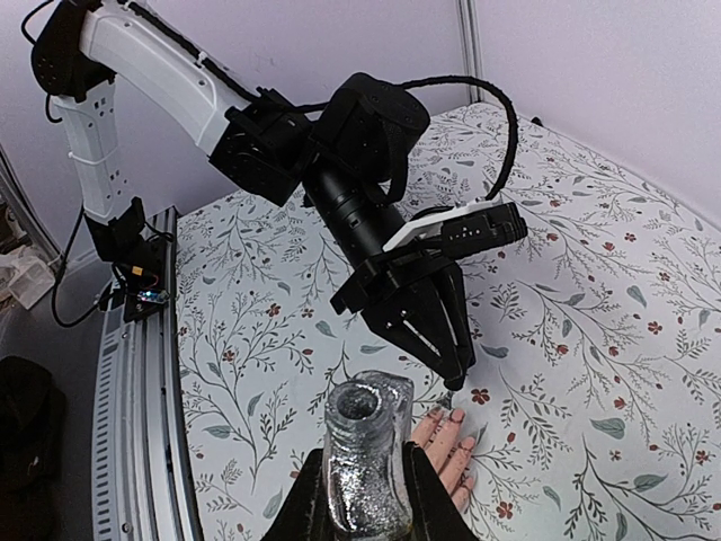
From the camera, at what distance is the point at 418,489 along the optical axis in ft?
0.234

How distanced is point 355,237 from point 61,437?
452mm

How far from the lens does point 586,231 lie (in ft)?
1.402

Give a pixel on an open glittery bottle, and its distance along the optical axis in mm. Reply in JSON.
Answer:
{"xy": [366, 468], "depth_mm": 75}

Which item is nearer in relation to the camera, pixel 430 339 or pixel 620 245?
pixel 430 339

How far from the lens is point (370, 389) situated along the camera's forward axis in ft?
0.271

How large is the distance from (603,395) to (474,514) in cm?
15.3

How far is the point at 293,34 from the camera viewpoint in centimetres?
62.1

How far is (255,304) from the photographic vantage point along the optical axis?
1.512 ft

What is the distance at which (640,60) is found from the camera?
0.405 meters

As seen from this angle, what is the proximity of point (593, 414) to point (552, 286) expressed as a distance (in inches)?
5.95

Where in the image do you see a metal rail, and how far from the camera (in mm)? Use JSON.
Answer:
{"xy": [147, 372], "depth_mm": 411}

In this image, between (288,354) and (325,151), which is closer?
(325,151)

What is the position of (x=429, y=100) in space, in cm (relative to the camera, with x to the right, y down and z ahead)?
(15.3, -37.8, 80.4)

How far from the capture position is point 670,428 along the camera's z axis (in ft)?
0.771

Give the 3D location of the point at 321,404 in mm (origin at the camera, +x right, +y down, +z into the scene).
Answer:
(-38, 126, 342)

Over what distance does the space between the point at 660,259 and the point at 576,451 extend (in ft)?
0.878

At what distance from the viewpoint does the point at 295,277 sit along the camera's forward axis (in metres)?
0.481

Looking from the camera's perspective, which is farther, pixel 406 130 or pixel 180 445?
pixel 180 445
